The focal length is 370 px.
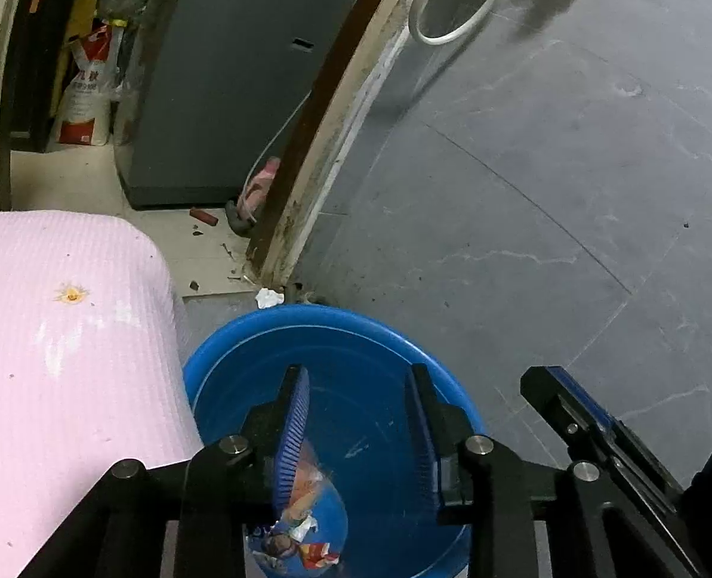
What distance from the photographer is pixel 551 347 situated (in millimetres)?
547

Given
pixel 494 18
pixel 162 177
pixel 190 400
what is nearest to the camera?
pixel 190 400

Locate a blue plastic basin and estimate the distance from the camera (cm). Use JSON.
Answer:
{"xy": [231, 351], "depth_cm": 28.4}

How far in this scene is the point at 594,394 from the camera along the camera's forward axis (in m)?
0.49

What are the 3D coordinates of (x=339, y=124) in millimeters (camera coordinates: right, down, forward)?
(-34, -347, 718)

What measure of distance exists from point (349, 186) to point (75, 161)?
3.352ft

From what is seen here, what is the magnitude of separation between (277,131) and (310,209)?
0.38 metres

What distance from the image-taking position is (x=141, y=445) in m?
0.11

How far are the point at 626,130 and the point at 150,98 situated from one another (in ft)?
3.35

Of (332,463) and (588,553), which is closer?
(588,553)

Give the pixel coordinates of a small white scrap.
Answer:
(268, 297)

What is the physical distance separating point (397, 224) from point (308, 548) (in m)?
0.64

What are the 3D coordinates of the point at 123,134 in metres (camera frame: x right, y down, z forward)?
(-0.758, -0.499, 0.938)

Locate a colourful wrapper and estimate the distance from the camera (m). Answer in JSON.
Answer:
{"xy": [307, 512], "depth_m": 0.423}

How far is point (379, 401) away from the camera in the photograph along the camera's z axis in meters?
0.38

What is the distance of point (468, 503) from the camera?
0.210 ft

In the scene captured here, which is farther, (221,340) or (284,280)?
(284,280)

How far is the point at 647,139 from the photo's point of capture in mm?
390

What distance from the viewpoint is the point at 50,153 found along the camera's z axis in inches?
36.75

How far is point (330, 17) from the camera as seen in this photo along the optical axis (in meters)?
0.84
